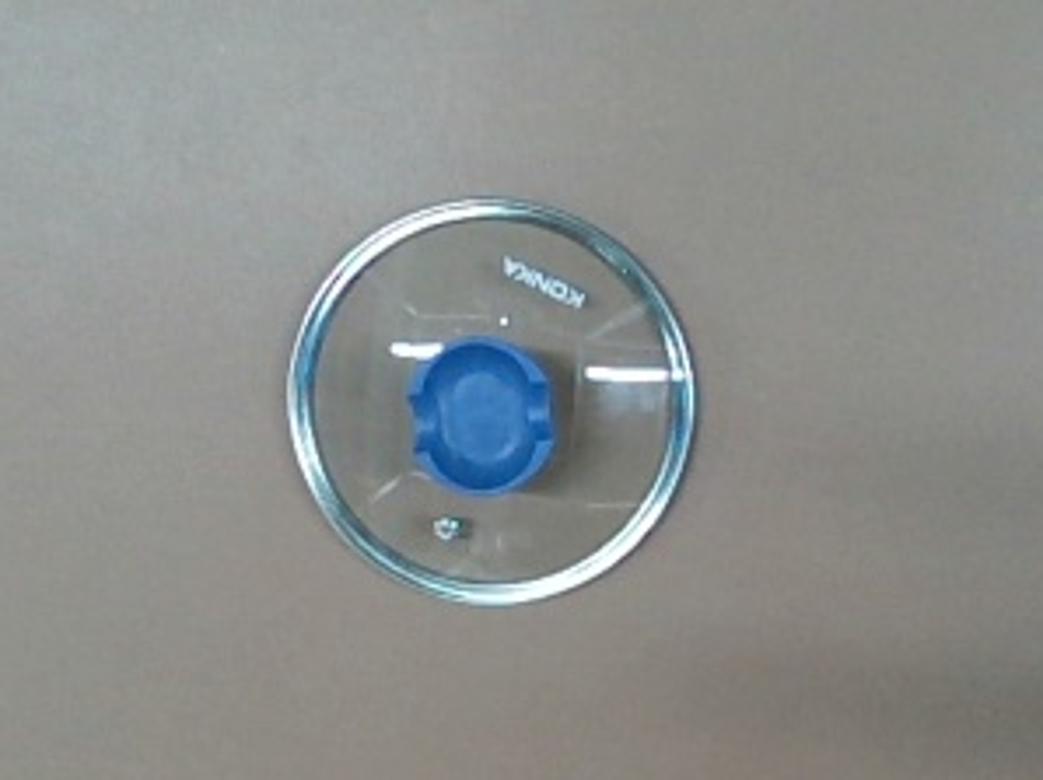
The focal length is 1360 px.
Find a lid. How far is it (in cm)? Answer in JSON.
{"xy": [498, 403], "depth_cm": 52.6}
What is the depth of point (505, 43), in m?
0.552
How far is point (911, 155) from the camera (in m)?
0.553
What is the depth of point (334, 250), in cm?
57.4
